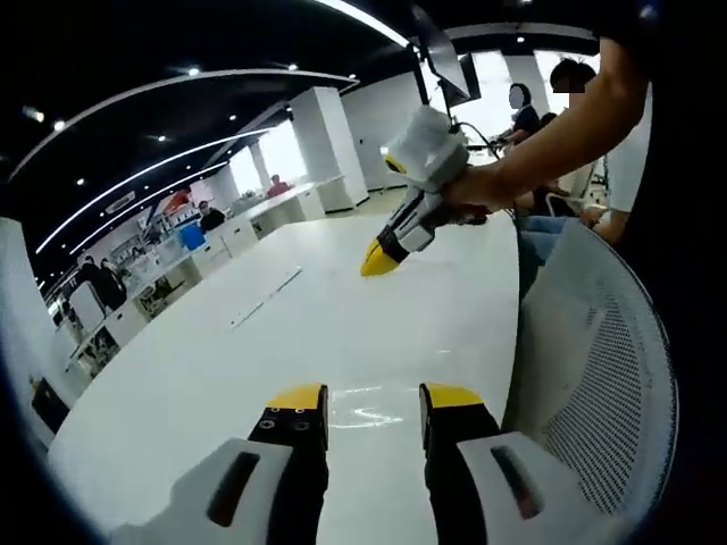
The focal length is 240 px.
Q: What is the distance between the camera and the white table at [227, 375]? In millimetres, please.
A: Its depth is about 378 millimetres.
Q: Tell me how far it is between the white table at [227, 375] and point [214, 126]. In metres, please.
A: It comes to 5.585 metres.
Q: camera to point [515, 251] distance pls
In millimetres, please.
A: The camera is 500 millimetres from point [515, 251].
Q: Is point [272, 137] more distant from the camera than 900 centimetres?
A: no
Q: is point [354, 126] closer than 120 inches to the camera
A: no
